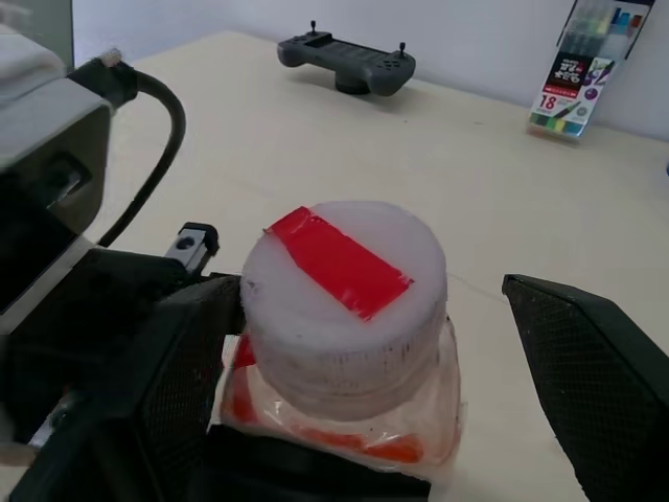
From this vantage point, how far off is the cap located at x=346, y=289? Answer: 8.5 centimeters
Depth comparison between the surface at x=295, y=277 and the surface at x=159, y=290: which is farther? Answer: the surface at x=159, y=290
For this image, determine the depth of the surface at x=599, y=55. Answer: 46.8 centimeters
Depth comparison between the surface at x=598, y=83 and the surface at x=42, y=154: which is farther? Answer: the surface at x=598, y=83
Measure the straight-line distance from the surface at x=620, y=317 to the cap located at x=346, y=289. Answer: 4.9 centimeters
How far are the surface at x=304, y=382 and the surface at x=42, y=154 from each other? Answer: 7.3 centimeters
